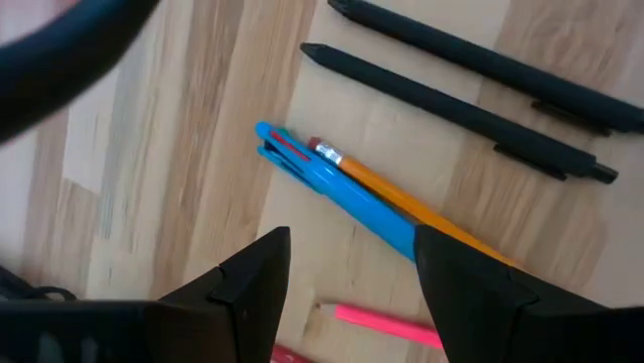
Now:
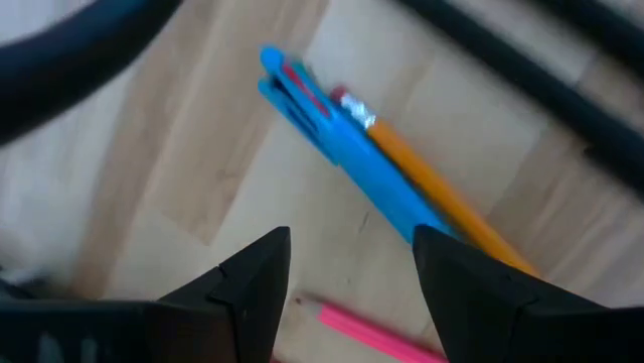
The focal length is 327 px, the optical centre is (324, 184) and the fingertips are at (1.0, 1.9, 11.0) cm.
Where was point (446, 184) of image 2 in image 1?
[403, 193]
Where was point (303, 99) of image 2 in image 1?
[289, 154]
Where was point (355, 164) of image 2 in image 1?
[335, 191]
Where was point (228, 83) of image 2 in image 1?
[236, 153]
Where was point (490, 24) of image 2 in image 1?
[406, 75]
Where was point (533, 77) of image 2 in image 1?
[445, 105]
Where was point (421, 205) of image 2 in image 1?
[391, 213]
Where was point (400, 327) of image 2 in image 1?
[399, 312]
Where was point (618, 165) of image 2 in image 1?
[519, 154]
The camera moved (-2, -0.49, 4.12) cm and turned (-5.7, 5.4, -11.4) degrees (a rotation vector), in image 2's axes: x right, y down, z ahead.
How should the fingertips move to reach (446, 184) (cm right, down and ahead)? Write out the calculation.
Match in image 1: (403, 193)
Lens distortion: small
With the camera's turn undone = (403, 193) rotated by (5.7, -5.4, 11.4) degrees = (371, 173)
Shift in x = 371 - 446 = -75 px
Pixels from centre = 371 - 324 = 47 px
Depth = (focal length × move right - pixels from centre × move ahead) / shift = (327 × (-2) - 47 × 4.12) / (-75) = (-654 - 193.64) / (-75) = -847.64 / (-75) = 11.3 cm
Right of the camera = (x - centre x) × depth / focal length = (446 - 324) × 11.3 / 327 = 4.2 cm
Down from the camera = (y - centre y) × depth / focal length = (184 - 184) × 11.3 / 327 = 0.0 cm
Offset = (right, down, depth) - fingertips = (4.2, 0.0, 11.3) - (1.0, 1.9, 11.0) = (3.2, -1.9, 0.3) cm
Between the fingers? maybe
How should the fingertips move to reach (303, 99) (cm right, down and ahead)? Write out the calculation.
Match in image 1: (289, 154)
Lens distortion: small
With the camera's turn undone = (289, 154) rotated by (5.7, -5.4, 11.4) degrees = (267, 111)
Shift in x = 267 - 303 = -36 px
Pixels from centre = 267 - 324 = -57 px
Depth = (focal length × move right - pixels from centre × move ahead) / shift = (327 × (-2) - (-57) × 4.12) / (-36) = (-654 - (-234.84)) / (-36) = -419.16 / (-36) = 11.6 cm
Right of the camera = (x - centre x) × depth / focal length = (303 - 324) × 11.6 / 327 = -0.7 cm
Down from the camera = (y - centre y) × depth / focal length = (99 - 184) × 11.6 / 327 = -3.0 cm
Offset = (right, down, depth) - fingertips = (-0.7, -3.0, 11.6) - (1.0, 1.9, 11.0) = (-1.7, -4.9, 0.6) cm
Between the fingers? no
